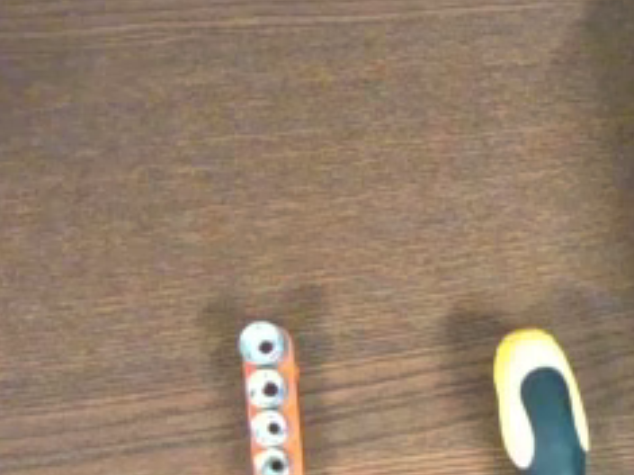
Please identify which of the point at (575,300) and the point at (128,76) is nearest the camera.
the point at (575,300)
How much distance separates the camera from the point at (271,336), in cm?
32.0 centimeters
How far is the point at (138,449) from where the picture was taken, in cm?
33.6 centimeters
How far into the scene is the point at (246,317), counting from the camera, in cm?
34.4 centimeters
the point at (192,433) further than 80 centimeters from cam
no
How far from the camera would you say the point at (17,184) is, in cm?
37.1 centimeters
